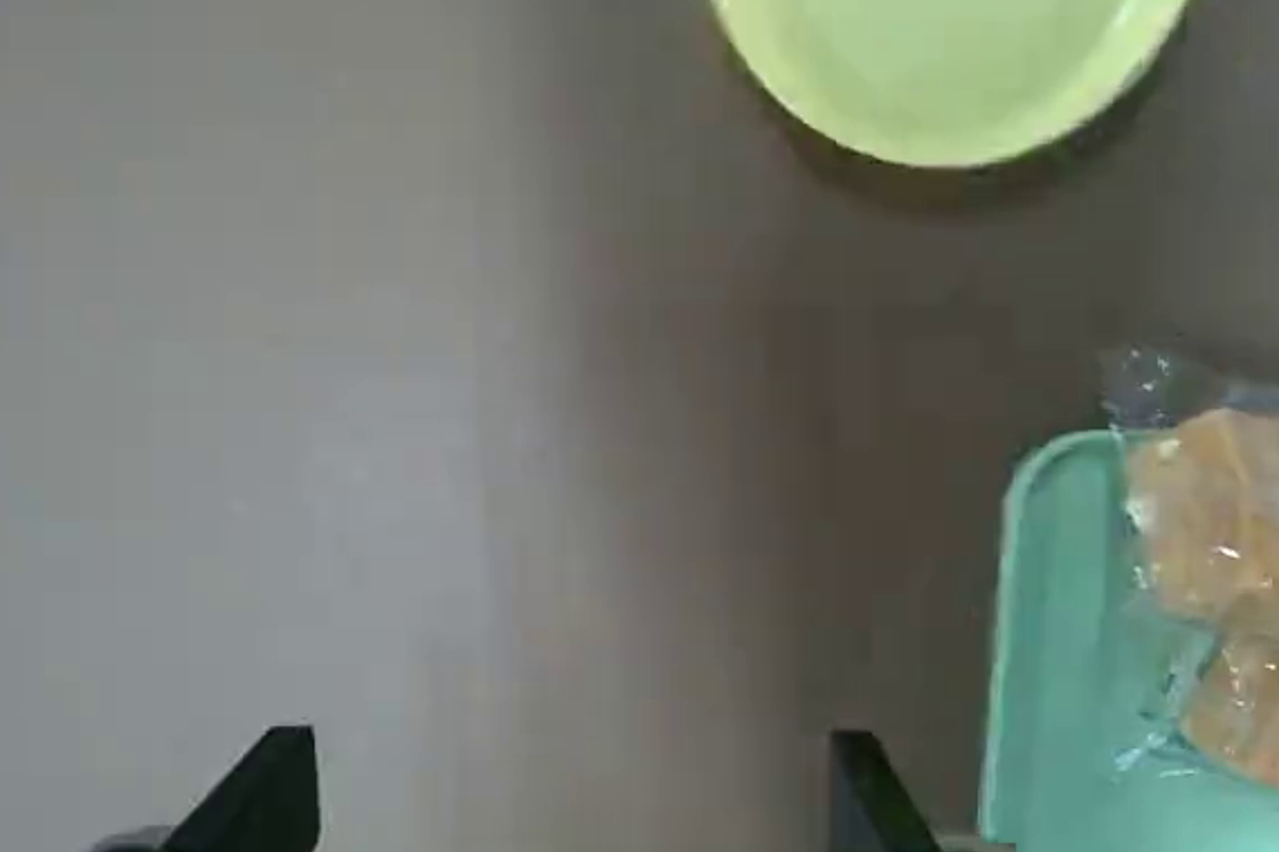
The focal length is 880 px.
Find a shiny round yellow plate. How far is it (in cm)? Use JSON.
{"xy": [931, 37], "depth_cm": 33.0}
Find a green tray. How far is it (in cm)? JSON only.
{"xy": [1167, 819], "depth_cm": 40.6}
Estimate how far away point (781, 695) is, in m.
0.389
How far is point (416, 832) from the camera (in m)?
0.400
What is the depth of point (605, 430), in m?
0.363
